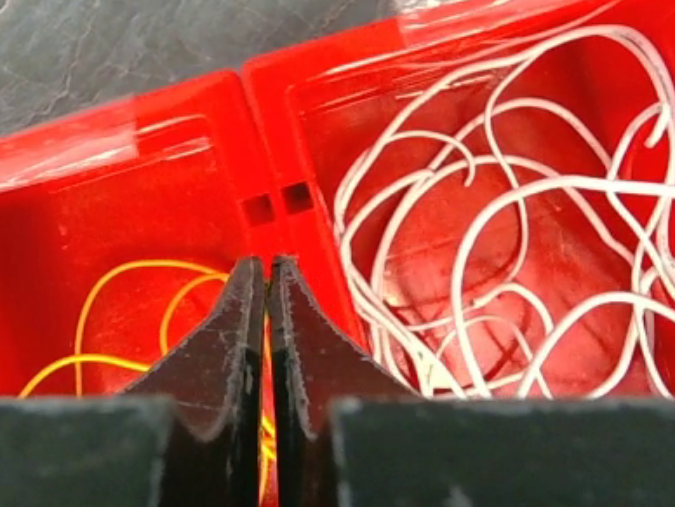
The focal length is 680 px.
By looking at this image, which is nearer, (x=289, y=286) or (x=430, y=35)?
(x=289, y=286)

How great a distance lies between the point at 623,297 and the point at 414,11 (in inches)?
4.58

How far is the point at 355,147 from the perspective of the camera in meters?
0.23

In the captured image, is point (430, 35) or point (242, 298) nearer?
point (242, 298)

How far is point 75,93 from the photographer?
23.1 cm

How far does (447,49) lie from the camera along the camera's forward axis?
0.17m

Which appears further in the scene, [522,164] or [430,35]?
[522,164]

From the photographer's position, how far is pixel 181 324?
24.0cm

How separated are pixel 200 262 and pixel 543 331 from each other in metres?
0.12

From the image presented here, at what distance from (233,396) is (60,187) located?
0.18 m

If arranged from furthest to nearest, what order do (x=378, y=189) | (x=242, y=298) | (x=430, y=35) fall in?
(x=378, y=189), (x=430, y=35), (x=242, y=298)

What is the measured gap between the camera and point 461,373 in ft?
0.79

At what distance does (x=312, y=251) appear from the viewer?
0.16 meters

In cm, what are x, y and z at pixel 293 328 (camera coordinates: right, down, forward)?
(-0.7, 1.1, 10.3)

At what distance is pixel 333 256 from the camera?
16.4cm

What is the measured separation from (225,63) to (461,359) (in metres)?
0.13

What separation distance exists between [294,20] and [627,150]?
0.12 meters

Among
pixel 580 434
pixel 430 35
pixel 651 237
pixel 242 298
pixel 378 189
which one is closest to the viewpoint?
pixel 580 434

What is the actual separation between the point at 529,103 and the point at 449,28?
0.08 m

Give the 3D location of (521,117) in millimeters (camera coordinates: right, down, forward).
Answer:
(62, -47, 235)

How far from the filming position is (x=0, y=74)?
9.04 inches

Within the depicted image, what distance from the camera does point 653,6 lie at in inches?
7.04

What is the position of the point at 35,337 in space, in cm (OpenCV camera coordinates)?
(-10.8, 3.0, 23.7)
